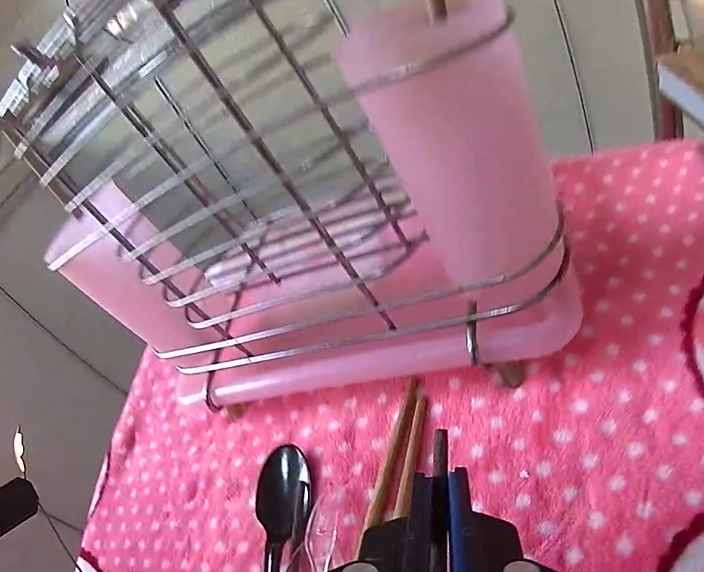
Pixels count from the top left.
Is it the spot at [547, 337] or the spot at [256, 285] that's closer to the camera? Answer in a sentence.
Of the spot at [547, 337] and the spot at [256, 285], the camera is closer to the spot at [547, 337].
Is it the spot at [288, 555] or the spot at [247, 150] that's closer to the camera? Answer in a sentence.
Of the spot at [288, 555] and the spot at [247, 150], the camera is closer to the spot at [288, 555].
Is it the spot at [149, 183] or the spot at [698, 46] that's closer to the camera? Answer in a sentence.
Of the spot at [149, 183] and the spot at [698, 46], the camera is closer to the spot at [698, 46].
In this picture, how far from the camera is the spot at [503, 421]? (Unit: inches) Answer in a sentence.
The range from the camera to the spot at [503, 421] is 8.0 inches.
